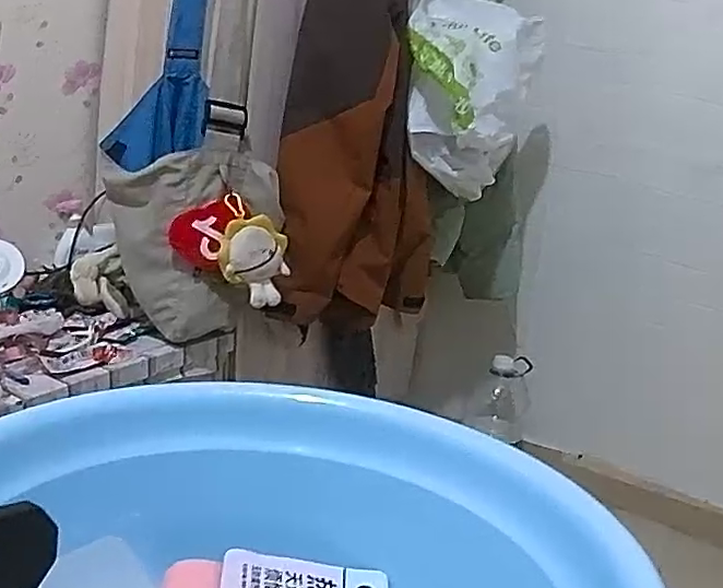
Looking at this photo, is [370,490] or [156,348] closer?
[370,490]

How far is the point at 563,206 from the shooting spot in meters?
1.540

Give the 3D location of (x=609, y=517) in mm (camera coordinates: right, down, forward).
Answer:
(86, 73, 208)

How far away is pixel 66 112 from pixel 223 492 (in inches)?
46.73

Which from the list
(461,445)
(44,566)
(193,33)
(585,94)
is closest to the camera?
(44,566)

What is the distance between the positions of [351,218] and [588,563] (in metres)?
0.902

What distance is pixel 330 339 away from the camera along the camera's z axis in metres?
1.379

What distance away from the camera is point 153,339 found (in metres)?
1.073

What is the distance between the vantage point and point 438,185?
3.891 feet

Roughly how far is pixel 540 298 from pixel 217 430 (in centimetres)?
140.1

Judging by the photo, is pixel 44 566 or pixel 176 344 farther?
pixel 176 344

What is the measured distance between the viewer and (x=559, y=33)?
1.485 metres

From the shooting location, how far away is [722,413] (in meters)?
1.375

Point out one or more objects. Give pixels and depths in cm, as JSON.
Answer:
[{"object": "basin", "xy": [19, 437], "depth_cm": 23.9}]

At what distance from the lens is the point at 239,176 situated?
1.058 metres

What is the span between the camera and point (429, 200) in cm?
120.2

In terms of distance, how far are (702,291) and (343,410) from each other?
133.7cm

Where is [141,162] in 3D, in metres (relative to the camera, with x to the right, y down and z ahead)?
(-0.352, -0.228, 1.041)
